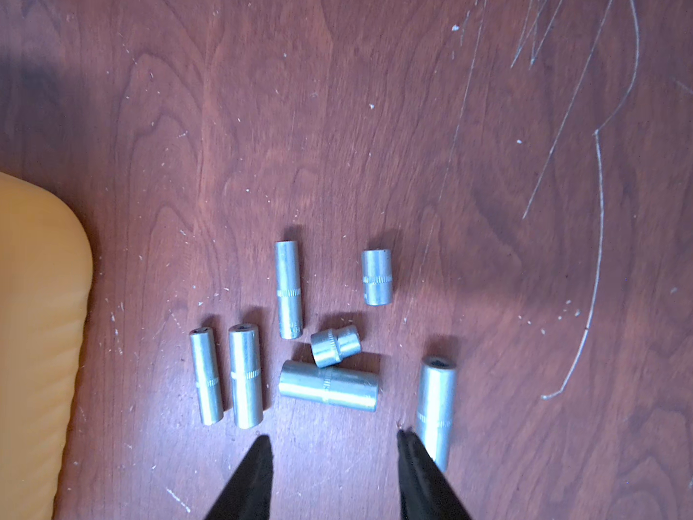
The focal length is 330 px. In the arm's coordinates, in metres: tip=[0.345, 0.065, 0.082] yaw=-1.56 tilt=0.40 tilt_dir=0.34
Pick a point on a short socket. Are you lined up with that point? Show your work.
Short socket: at (334, 344)
Going straight down, the gripper lands at: (361, 372)
Gap right in the image ~ -0.013 m
Gap up in the image ~ 0.012 m
Image right, in the arm's axes = (cos(yaw), sin(yaw)) = (cos(-1.56), sin(-1.56)) = (0.011, -1.000)
Image up, in the arm's axes = (-sin(yaw), cos(yaw)) = (1.000, 0.011)
Move = gap right * image right + gap up * image up = -0.013 * (0.011, -1.000) + 0.012 * (1.000, 0.011) = (0.012, 0.013) m
Target = tip + move = (0.345, 0.065) + (0.012, 0.013) = (0.357, 0.078) m
Length of the move = sqrt(0.012**2 + 0.013**2) = 0.018 m
Lined up (within 0.02 m)? 0.018 < 0.02, so yes
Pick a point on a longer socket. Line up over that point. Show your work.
Longer socket: at (285, 249)
Going straight down, the gripper lands at: (361, 372)
Gap right in the image ~ -0.037 m
Gap up in the image ~ 0.053 m
Image right, in the arm's axes = (cos(yaw), sin(yaw)) = (cos(-1.56), sin(-1.56)) = (0.011, -1.000)
Image up, in the arm's axes = (-sin(yaw), cos(yaw)) = (1.000, 0.011)
Move = gap right * image right + gap up * image up = -0.037 * (0.011, -1.000) + 0.053 * (1.000, 0.011) = (0.053, 0.038) m
Target = tip + move = (0.345, 0.065) + (0.053, 0.038) = (0.398, 0.103) m
Length of the move = sqrt(0.053**2 + 0.038**2) = 0.065 m
Lined up before moving (within 0.02 m)? 0.065 >= 0.02, so no
